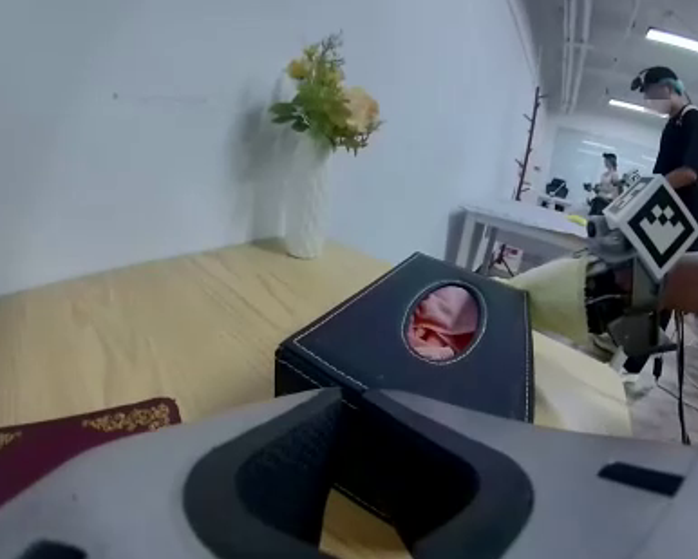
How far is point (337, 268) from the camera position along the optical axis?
1.469 ft

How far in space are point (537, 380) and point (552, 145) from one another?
17.905ft

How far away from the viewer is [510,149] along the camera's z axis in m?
2.046

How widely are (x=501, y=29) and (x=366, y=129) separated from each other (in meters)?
1.804

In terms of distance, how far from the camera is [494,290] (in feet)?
0.716

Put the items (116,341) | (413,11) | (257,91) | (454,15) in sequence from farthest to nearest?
(454,15) > (413,11) > (257,91) > (116,341)

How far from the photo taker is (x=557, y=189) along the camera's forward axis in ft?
12.432

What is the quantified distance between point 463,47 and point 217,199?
1.190 m

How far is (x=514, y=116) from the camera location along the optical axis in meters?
1.899

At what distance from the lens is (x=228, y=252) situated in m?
0.428

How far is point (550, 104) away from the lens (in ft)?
11.485

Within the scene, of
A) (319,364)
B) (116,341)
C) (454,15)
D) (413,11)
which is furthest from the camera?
(454,15)

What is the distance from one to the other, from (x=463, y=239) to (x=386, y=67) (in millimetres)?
995

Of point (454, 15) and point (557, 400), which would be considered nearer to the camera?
point (557, 400)

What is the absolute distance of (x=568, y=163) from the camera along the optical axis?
12.217ft

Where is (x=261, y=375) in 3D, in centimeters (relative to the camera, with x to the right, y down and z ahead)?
(-7.7, 8.5, 22.9)

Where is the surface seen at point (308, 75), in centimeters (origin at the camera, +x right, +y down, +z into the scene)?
(-5.7, -28.7, 32.2)

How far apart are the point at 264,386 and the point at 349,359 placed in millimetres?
124

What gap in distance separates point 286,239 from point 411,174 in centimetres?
57.9

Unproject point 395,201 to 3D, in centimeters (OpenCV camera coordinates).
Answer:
(14.6, -24.4, 83.0)

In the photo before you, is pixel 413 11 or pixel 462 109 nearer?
pixel 413 11

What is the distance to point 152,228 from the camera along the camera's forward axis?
34.2cm

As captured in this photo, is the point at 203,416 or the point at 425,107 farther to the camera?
the point at 425,107
